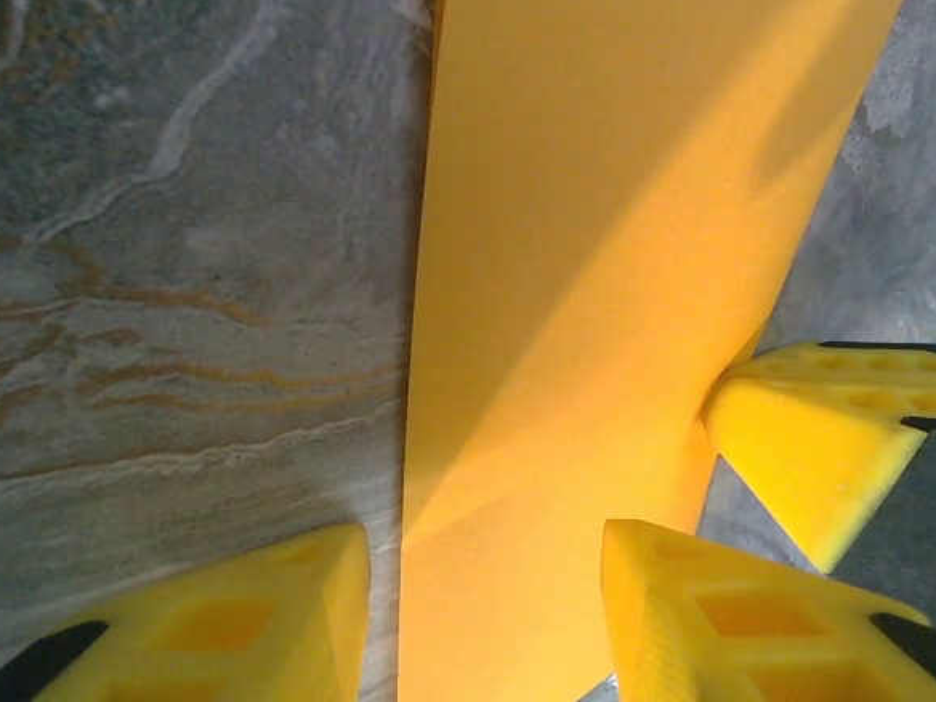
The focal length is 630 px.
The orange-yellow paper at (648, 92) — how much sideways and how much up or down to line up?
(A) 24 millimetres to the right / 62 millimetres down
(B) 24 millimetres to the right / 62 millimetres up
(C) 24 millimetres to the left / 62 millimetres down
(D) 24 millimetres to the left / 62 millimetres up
(B)
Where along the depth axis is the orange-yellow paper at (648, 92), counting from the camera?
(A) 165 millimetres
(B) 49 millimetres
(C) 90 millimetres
(C)
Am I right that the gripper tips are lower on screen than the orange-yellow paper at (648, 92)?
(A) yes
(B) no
(A)
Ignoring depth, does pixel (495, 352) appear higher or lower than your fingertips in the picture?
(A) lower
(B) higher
(B)
